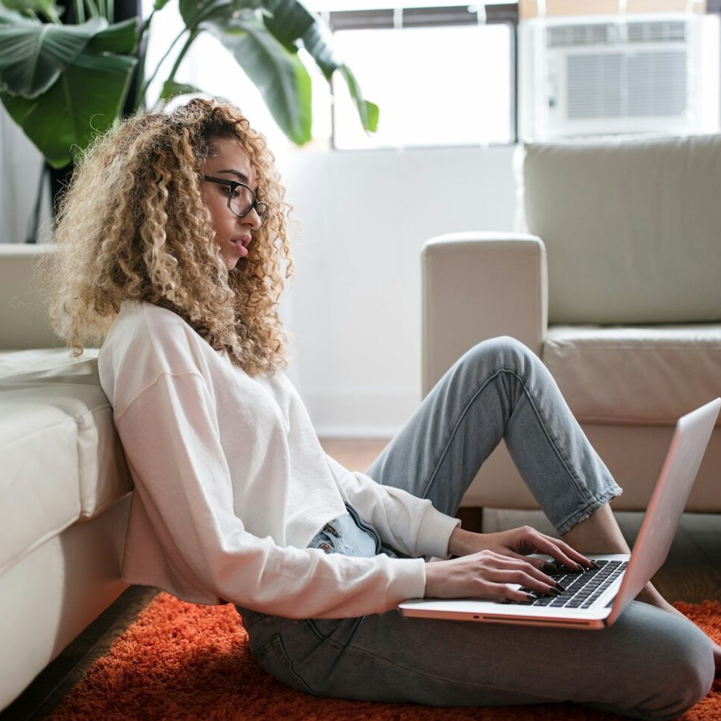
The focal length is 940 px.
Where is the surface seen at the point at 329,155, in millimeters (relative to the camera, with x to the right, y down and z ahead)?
(-112, -746, 3416)

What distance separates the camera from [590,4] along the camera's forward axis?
3.27 m

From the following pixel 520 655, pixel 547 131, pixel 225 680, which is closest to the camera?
pixel 520 655

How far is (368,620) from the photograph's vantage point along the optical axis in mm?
1084

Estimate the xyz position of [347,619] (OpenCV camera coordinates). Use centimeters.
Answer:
(-1, 30, 108)

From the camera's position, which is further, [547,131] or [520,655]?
[547,131]

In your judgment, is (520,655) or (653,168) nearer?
(520,655)

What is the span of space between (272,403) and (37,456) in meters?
0.29

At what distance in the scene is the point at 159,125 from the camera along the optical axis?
1.18 m

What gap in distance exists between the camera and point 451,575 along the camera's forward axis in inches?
41.0

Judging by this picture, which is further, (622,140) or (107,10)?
(107,10)

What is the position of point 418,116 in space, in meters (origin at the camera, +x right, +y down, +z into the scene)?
(0.21, -0.88, 3.40)

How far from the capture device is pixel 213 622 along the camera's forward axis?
1472 mm

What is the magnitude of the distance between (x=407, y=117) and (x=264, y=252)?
2183 millimetres

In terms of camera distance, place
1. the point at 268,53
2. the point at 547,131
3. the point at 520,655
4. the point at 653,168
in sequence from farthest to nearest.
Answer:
1. the point at 547,131
2. the point at 268,53
3. the point at 653,168
4. the point at 520,655

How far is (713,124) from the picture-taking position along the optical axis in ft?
11.0

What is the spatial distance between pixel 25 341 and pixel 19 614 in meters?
1.06

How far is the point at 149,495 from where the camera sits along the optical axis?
41.6 inches

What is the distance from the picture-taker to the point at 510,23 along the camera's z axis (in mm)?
3381

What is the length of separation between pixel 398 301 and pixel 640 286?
1.30 meters

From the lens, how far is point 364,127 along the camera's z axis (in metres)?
2.78

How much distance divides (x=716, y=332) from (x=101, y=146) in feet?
3.94

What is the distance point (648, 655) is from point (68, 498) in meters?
0.65
